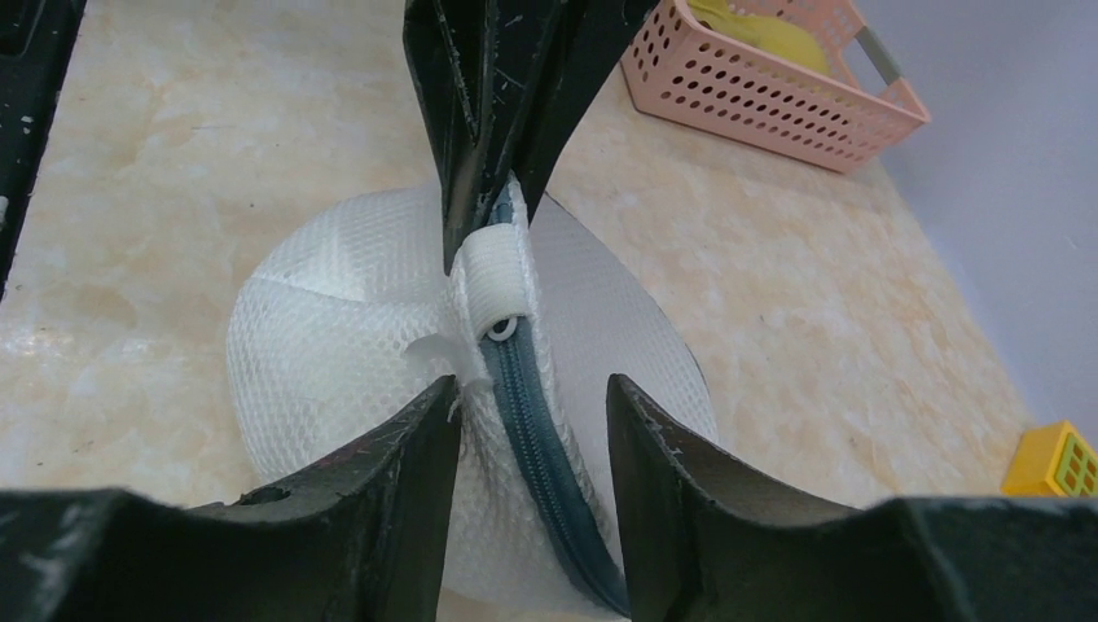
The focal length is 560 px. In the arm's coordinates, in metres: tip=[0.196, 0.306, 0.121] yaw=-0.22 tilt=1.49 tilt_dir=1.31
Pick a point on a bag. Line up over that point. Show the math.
Bag: pixel (356, 324)
Spot straight below the gripper: (417, 502)
Offset right in the picture ≈ -0.045 m
Offset up in the picture ≈ 0.028 m
Picture right, in the arm's axes = (cos(yaw), sin(yaw)) = (cos(-0.22), sin(-0.22)) = (0.976, -0.218)
Picture up, in the arm's axes = (-sin(yaw), cos(yaw)) = (0.218, 0.976)
Move = offset right * picture right + offset up * picture up = -0.045 * (0.976, -0.218) + 0.028 * (0.218, 0.976) = (-0.038, 0.037) m
Target = tip + move = (0.196, 0.306) + (-0.038, 0.037) = (0.158, 0.343) m
Length of the move = sqrt((-0.038)^2 + 0.037^2) = 0.053 m
Lined up before the move (within 0.02 m)? 0.053 >= 0.02, so no
